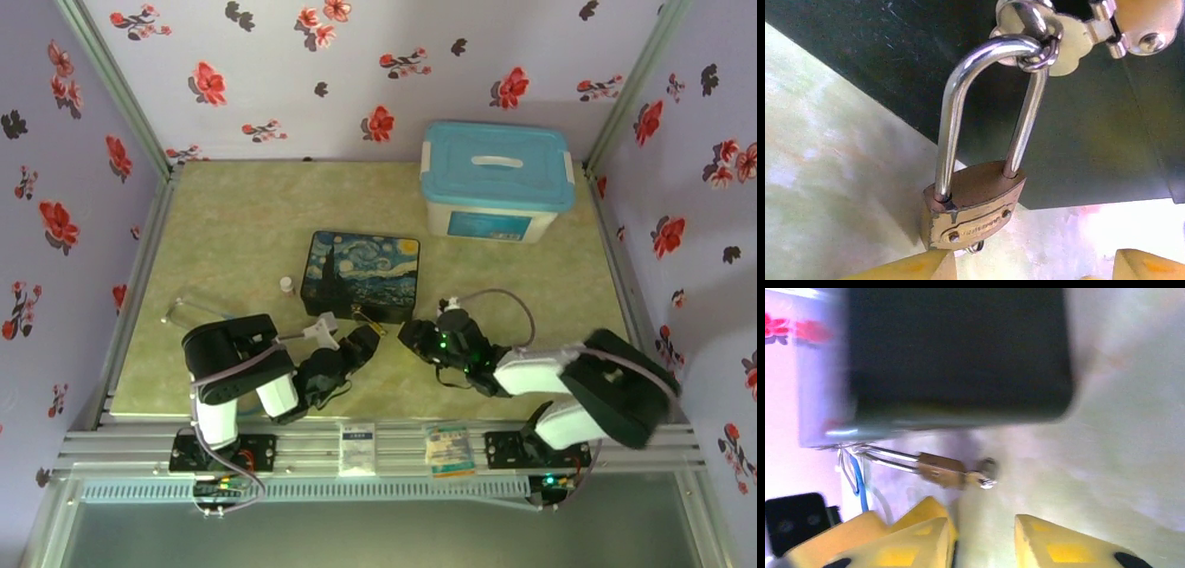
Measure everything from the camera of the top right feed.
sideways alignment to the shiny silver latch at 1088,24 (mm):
right: 12
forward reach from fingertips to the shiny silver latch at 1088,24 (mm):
10
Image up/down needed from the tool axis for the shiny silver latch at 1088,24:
up
